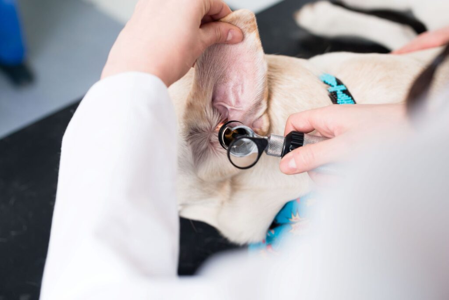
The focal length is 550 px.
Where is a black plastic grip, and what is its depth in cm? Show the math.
Location: (293, 142)
Edges: (281, 156), (301, 132)
Size in pixels = sqrt((301 - 281)^2 + (156 - 132)^2) = 31 px
True size ≈ 2.8 cm
Depth = focal length * true size / size in pixels = 550 * 2.8 / 31 = 49.7 cm
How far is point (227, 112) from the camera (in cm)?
54.9
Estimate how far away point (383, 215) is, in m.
0.327
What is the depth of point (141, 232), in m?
0.393
